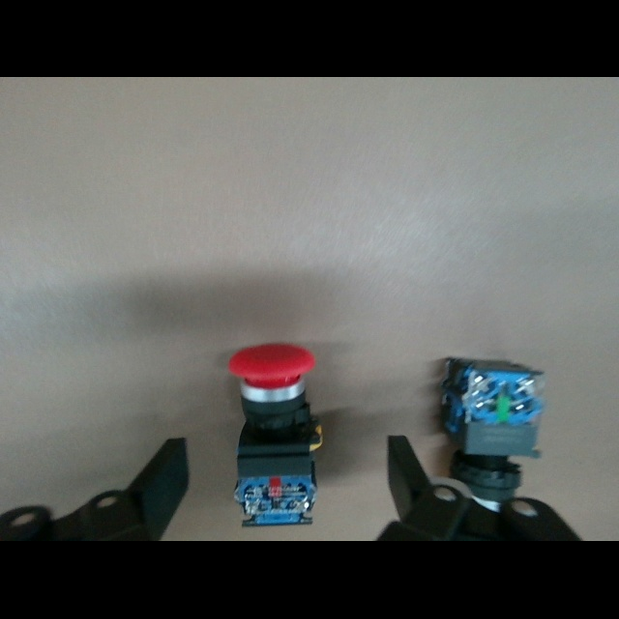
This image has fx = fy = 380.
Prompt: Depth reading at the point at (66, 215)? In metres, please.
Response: 0.176 meters

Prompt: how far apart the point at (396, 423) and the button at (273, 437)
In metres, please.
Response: 0.065 meters

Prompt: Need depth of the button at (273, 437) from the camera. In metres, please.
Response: 0.165 meters

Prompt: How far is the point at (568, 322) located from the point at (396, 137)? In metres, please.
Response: 0.126 meters

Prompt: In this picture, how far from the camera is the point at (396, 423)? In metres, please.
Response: 0.191 meters

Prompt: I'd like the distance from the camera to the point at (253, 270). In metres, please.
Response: 0.181 meters

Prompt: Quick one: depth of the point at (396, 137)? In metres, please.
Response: 0.176 meters

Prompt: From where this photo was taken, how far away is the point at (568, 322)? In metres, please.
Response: 0.188 meters

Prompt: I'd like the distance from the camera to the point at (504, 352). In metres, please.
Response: 0.188 meters

